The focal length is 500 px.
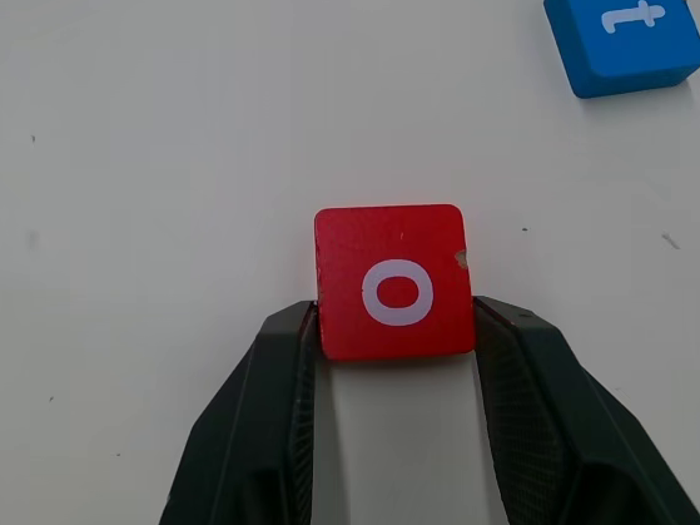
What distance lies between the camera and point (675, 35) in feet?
0.372

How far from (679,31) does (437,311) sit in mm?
88

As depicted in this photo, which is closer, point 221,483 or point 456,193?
point 221,483

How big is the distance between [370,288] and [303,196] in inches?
1.23

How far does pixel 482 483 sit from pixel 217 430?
59 millimetres

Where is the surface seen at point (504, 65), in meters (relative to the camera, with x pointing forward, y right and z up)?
(0.123, 0.038, 0.049)

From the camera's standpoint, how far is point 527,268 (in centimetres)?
11.0

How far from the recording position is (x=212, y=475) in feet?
0.194

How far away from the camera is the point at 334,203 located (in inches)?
4.45

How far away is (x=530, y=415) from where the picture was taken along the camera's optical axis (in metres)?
0.070

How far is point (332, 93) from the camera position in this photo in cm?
11.9

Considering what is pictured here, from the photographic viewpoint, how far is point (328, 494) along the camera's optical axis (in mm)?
95

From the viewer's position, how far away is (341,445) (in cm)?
9.8

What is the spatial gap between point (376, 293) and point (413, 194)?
3.1 centimetres

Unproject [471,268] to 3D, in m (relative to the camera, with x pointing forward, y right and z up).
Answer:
(0.111, 0.027, -0.001)

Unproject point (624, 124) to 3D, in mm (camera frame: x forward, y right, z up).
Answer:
(121, 67, 34)

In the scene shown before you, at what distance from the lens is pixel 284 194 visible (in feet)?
0.368

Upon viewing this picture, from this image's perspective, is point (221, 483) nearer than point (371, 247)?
Yes

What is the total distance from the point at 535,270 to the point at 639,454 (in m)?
0.055
